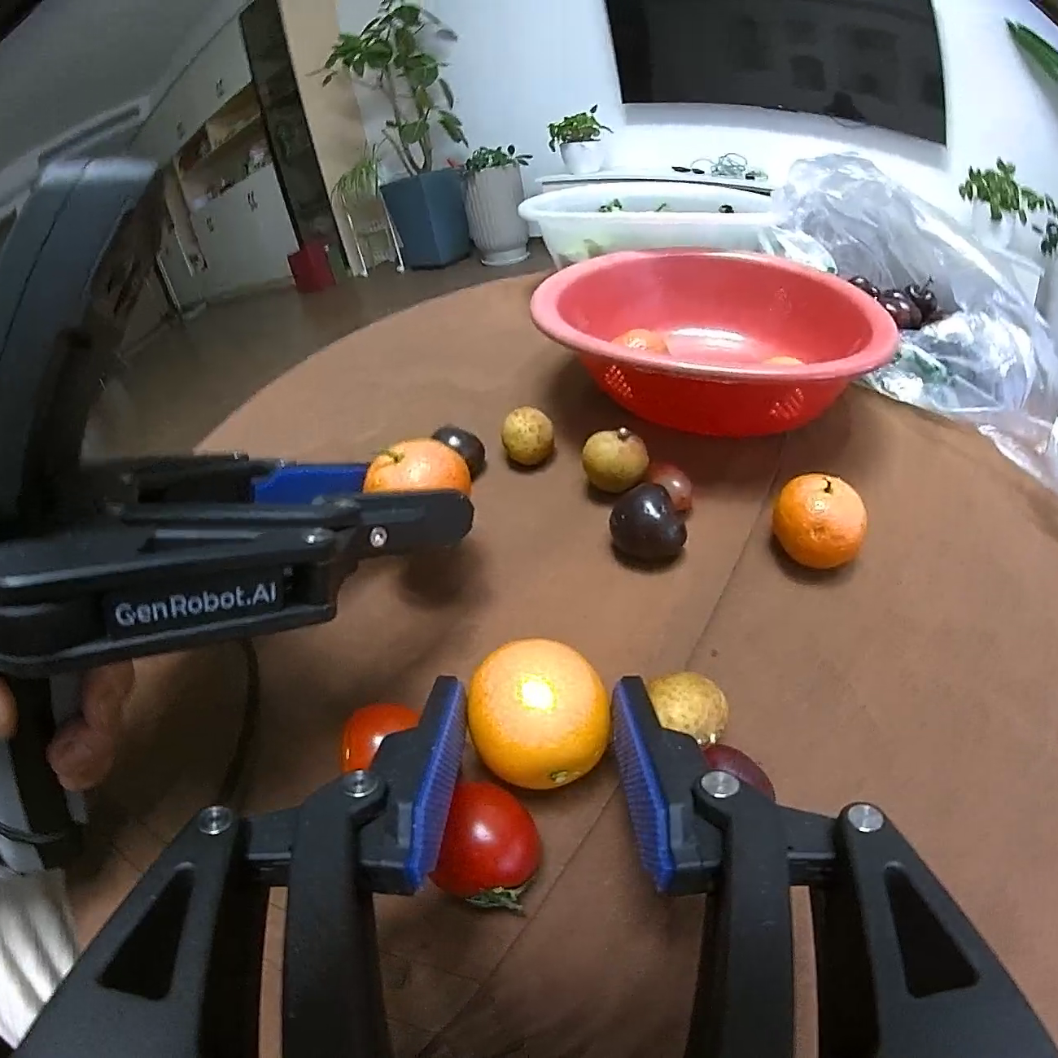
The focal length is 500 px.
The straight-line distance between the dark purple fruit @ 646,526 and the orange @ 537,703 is 8 cm.
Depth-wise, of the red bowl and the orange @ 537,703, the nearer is the orange.
